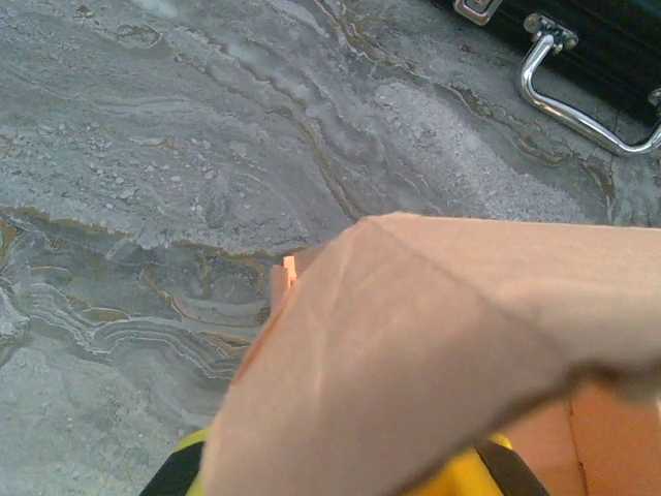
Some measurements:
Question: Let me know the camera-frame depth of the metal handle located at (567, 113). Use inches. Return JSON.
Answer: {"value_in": 10.2}

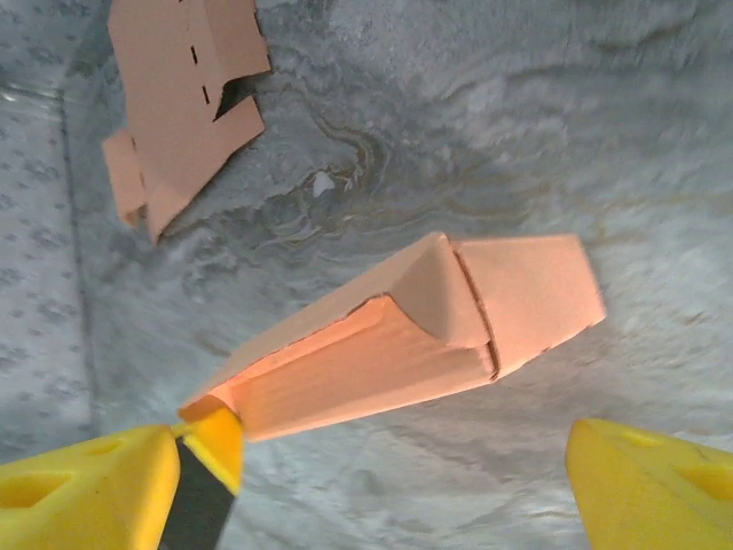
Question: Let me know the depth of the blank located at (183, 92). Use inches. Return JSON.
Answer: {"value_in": 16.7}

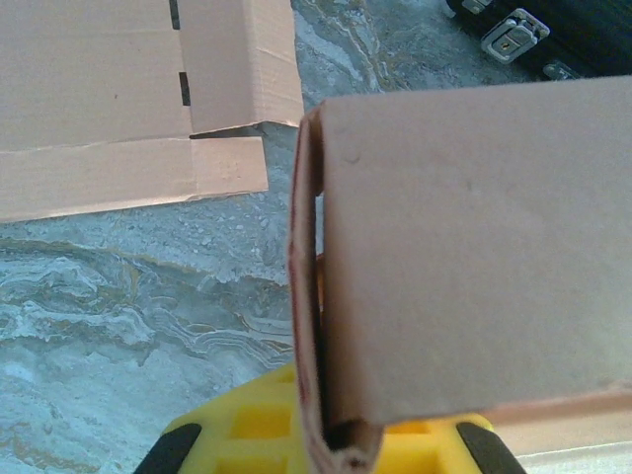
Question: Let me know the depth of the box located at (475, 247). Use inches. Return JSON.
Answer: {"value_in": 2.0}

